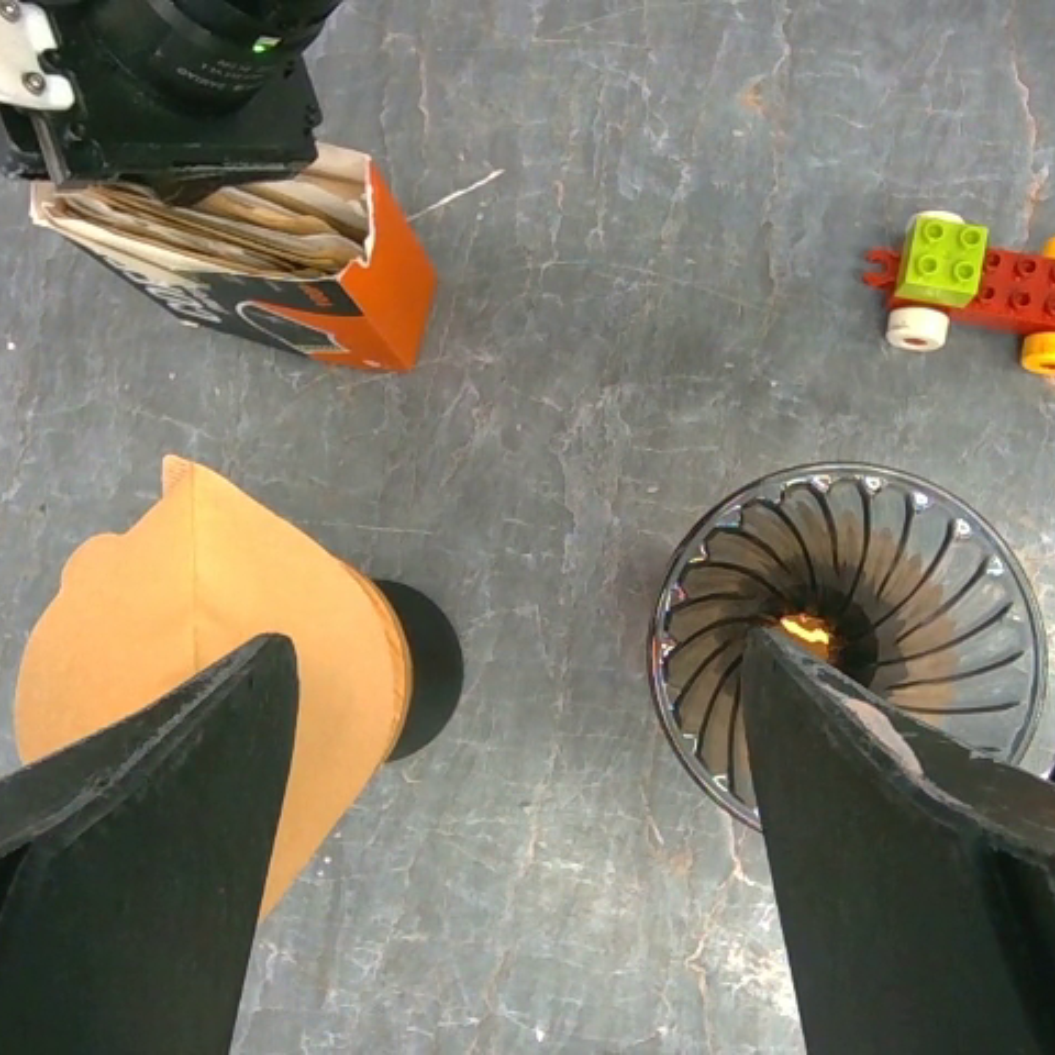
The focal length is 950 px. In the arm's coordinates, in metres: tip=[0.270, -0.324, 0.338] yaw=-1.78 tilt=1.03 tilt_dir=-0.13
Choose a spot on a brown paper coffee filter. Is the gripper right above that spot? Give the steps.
Brown paper coffee filter: at (212, 576)
Where the gripper would land: (607, 659)
Error right in the picture ≈ -0.109 m
Error up in the picture ≈ 0.024 m
Picture right, in the arm's axes = (cos(yaw), sin(yaw)) = (cos(-1.78), sin(-1.78)) = (-0.208, -0.978)
Picture up, in the arm's axes = (-sin(yaw), cos(yaw)) = (0.978, -0.208)
Move = error right × picture right + error up × picture up = -0.109 × (-0.208, -0.978) + 0.024 × (0.978, -0.208) = (0.046, 0.102) m
Goal = tip + move = (0.270, -0.324) + (0.046, 0.102) = (0.316, -0.222) m
Distance to move = √(0.046² + 0.102²) = 0.112 m
Lined up (within 0.02 m)? 0.112 ≥ 0.02, so no
